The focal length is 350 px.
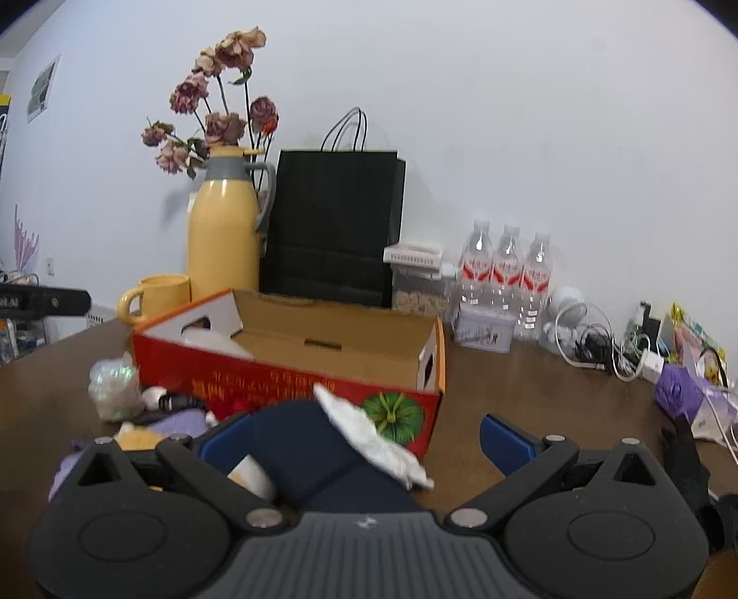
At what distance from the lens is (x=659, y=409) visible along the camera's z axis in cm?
39.4

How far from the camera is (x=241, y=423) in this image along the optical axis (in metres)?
0.110

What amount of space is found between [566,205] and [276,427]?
2.258 ft

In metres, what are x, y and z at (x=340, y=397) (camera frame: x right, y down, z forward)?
(-0.024, 0.081, 0.281)

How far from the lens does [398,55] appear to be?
640mm

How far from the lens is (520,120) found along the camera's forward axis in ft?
2.003

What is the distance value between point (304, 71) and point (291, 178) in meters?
0.311

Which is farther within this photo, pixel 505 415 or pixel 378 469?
pixel 505 415

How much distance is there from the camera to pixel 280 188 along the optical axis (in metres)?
0.671

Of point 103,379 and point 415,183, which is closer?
point 103,379

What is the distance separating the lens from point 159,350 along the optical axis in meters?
0.308

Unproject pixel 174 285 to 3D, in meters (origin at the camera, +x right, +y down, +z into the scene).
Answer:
(-0.323, -0.029, 0.515)

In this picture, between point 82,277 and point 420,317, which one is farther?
point 82,277

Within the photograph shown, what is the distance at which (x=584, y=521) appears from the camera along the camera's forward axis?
4.5cm

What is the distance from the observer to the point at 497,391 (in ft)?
1.422

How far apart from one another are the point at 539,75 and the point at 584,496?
0.811 meters

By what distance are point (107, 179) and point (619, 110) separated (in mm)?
1520

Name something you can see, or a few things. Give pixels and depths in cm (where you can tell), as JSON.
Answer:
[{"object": "dark blue cloth", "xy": [316, 455], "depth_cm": 20.0}, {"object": "open red-and-orange cardboard box", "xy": [293, 384], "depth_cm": 28.6}, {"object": "purple packet", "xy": [682, 394]}, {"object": "white crumpled wrapper", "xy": [372, 436], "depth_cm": 21.8}, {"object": "shiny crumpled bag", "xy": [113, 384], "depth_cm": 25.2}, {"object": "tin", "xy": [483, 331], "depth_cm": 58.8}]
